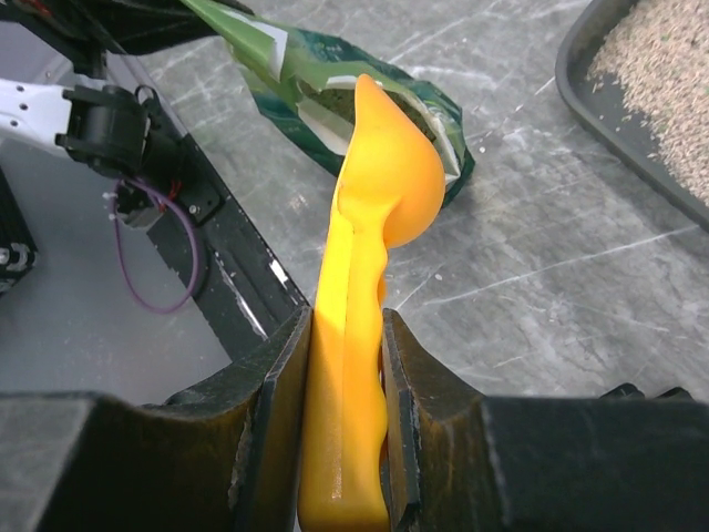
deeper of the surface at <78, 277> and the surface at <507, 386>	the surface at <78, 277>
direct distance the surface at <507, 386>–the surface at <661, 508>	17 inches
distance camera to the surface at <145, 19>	10 inches
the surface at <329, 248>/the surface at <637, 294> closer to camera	the surface at <329, 248>
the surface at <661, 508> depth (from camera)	1 inch
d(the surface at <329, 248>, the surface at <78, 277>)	23 inches
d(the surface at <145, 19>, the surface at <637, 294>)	18 inches
